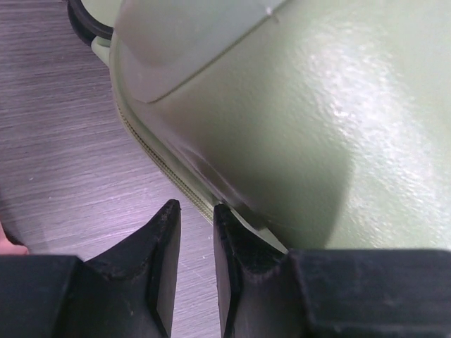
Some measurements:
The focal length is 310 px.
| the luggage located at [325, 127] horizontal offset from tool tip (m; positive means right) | 0.031 |
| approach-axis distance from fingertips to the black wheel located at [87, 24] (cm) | 13.5 |
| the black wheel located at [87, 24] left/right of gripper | left |
